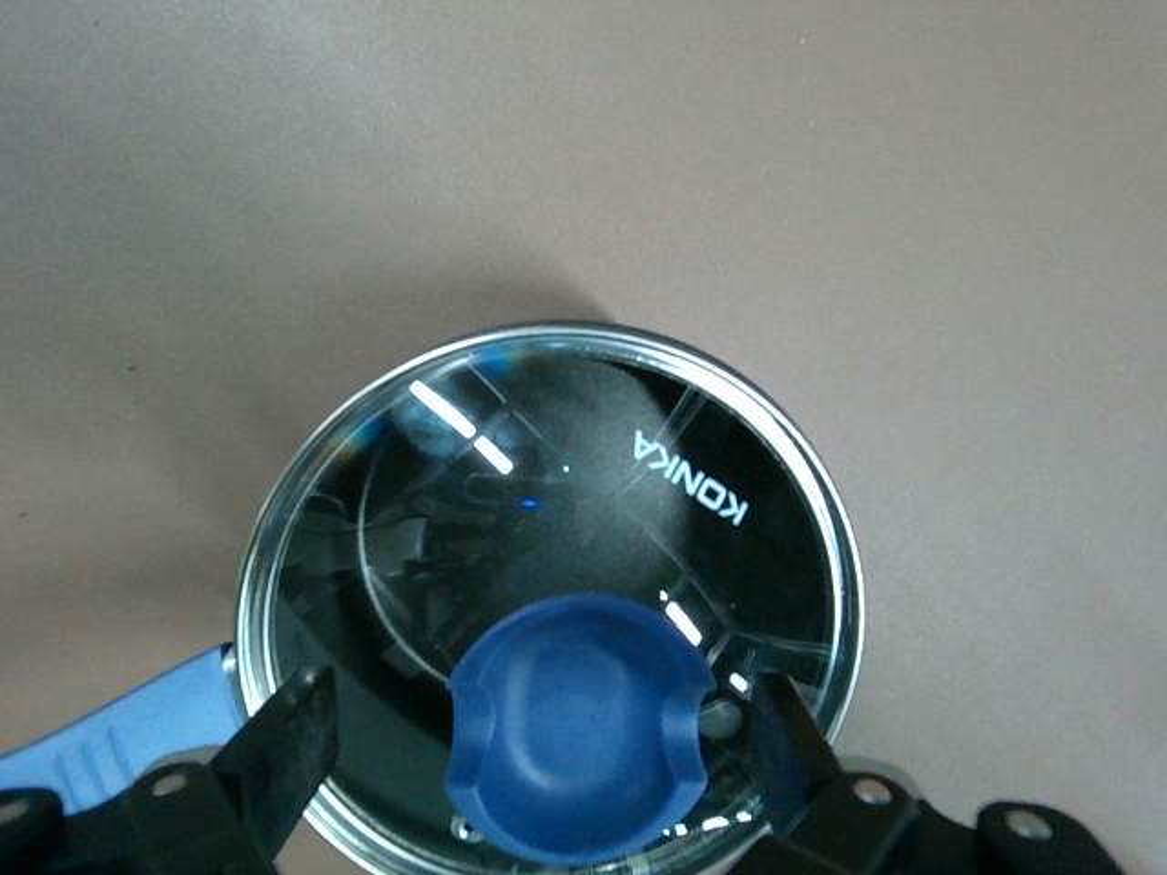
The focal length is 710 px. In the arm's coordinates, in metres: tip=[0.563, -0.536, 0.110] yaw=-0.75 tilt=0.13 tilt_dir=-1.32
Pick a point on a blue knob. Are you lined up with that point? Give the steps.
Blue knob: pixel (580, 731)
Going straight down, the gripper lands at: (544, 712)
Gap right in the image: about 0.007 m
Gap up in the image: about 0.001 m
Image right, in the arm's axes = (cos(yaw), sin(yaw)) = (cos(-0.75), sin(-0.75)) = (0.732, -0.682)
Image up, in the arm's axes = (-sin(yaw), cos(yaw)) = (0.682, 0.732)
Move = gap right * image right + gap up * image up = 0.007 * (0.732, -0.682) + 0.001 * (0.682, 0.732) = (0.006, -0.004) m
Target = tip + move = (0.563, -0.536) + (0.006, -0.004) = (0.569, -0.540) m
Length of the move = sqrt(0.006^2 + (-0.004)^2) = 0.007 m
Lined up (within 0.02 m)? 0.007 < 0.02, so yes
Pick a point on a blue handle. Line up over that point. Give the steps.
Blue handle: pixel (108, 751)
Going straight down, the gripper lands at: (544, 712)
Gap right in the image: about -0.116 m
Gap up in the image: about -0.021 m
Image right, in the arm's axes = (cos(yaw), sin(yaw)) = (cos(-0.75), sin(-0.75)) = (0.732, -0.682)
Image up, in the arm's axes = (-sin(yaw), cos(yaw)) = (0.682, 0.732)
Move = gap right * image right + gap up * image up = -0.116 * (0.732, -0.682) + (-0.021) * (0.682, 0.732) = (-0.099, 0.064) m
Target = tip + move = (0.563, -0.536) + (-0.099, 0.064) = (0.464, -0.472) m
Length of the move = sqrt((-0.099)^2 + 0.064^2) = 0.118 m
Lined up before moving (within 0.02 m)? 0.118 >= 0.02, so no
